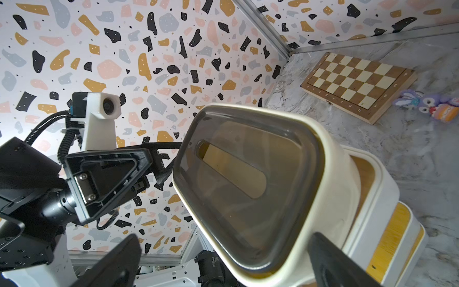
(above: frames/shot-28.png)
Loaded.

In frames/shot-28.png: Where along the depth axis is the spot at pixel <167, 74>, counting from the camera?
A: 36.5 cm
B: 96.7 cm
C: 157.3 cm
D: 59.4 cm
D
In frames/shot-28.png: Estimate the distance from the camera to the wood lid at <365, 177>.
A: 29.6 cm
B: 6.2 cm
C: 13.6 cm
C
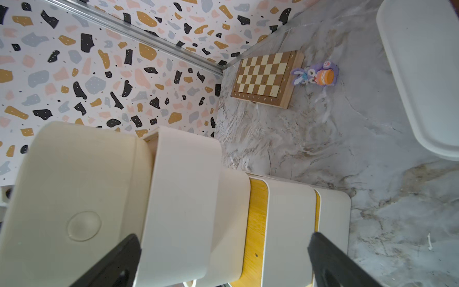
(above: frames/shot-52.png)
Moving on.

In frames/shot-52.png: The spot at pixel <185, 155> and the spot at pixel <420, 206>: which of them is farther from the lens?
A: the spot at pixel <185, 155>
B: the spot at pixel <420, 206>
B
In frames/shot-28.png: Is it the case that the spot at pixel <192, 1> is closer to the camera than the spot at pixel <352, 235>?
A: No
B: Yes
A
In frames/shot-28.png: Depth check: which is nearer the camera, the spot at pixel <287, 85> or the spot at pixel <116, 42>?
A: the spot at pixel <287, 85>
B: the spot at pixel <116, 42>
B
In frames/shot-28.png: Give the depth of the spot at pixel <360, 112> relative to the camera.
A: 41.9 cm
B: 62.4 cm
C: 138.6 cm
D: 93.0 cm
A
